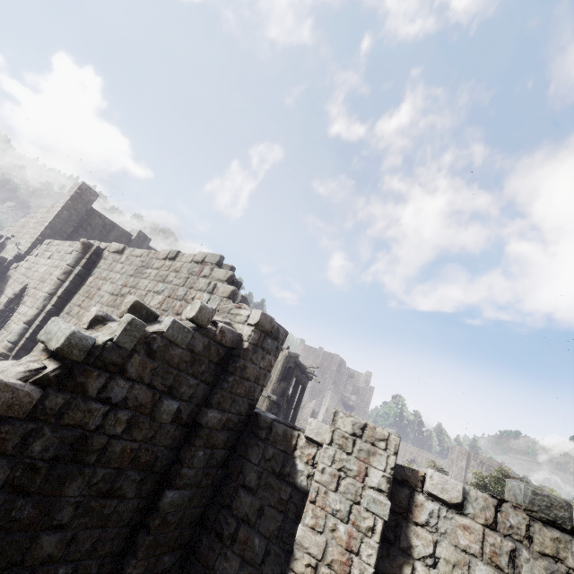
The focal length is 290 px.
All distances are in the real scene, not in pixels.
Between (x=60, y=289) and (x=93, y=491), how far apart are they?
394 inches

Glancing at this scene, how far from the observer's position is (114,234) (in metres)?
22.5

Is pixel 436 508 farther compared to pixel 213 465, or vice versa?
pixel 213 465

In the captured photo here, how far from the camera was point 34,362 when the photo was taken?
364 centimetres

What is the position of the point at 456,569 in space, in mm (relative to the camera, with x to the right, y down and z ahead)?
(2741, 4572, 4652)

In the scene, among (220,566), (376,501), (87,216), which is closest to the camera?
(376,501)

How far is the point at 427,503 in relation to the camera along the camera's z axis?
510 centimetres

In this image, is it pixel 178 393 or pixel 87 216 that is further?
pixel 87 216

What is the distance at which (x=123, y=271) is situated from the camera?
10789mm

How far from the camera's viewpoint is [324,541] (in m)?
4.88

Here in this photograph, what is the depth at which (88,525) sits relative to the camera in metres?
4.28

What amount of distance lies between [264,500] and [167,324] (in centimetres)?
401

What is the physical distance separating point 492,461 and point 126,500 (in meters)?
55.7

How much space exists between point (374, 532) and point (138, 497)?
4.01 meters

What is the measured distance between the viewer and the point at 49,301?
1138 centimetres

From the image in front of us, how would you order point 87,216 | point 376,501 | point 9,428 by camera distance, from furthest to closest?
point 87,216 → point 376,501 → point 9,428

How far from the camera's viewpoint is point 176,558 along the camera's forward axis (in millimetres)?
5344

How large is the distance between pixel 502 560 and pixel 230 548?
4.65 m

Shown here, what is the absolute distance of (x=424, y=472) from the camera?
5.47 meters

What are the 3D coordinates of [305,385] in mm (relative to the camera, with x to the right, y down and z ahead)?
(1403, 7496, 21906)

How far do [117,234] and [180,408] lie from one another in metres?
21.7

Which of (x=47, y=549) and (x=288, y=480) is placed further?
(x=288, y=480)

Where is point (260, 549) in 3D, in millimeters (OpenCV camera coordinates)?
(-493, 4888, 5348)
